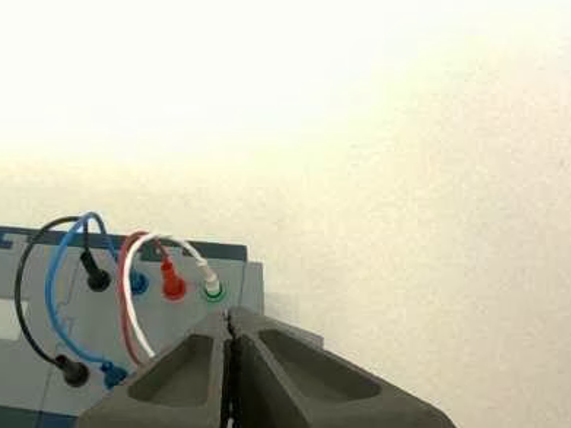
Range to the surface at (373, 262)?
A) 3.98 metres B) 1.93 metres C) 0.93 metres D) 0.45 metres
D) 0.45 metres
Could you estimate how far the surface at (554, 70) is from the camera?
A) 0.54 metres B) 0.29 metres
A) 0.54 metres
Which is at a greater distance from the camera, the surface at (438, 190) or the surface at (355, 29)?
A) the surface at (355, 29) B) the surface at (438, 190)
A) the surface at (355, 29)
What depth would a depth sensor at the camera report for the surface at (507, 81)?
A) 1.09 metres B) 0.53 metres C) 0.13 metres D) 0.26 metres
B) 0.53 metres
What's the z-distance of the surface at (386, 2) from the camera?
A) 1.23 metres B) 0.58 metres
B) 0.58 metres
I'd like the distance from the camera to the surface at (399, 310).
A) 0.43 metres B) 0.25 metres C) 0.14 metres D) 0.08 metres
A) 0.43 metres
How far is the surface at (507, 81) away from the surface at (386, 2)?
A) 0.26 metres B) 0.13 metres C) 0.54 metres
B) 0.13 metres
